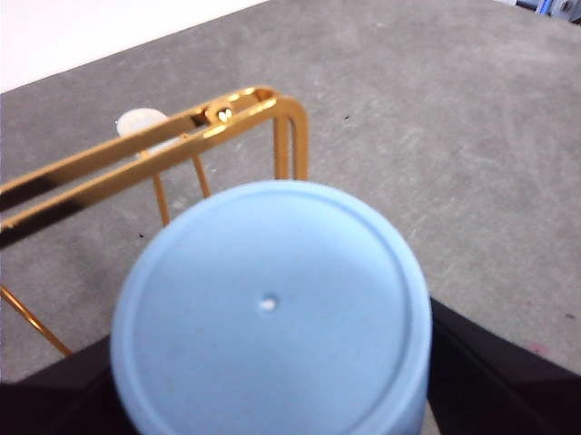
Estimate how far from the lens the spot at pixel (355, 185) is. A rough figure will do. 35 cm.
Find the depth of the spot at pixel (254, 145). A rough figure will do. 39 cm.
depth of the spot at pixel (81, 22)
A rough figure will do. 47 cm.
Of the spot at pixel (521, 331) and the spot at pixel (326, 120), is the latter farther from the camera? Yes.
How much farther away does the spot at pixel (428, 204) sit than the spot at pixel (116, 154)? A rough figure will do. 21 cm.
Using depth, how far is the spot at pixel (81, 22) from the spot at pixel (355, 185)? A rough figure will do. 38 cm.
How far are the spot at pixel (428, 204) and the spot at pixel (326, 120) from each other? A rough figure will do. 14 cm.
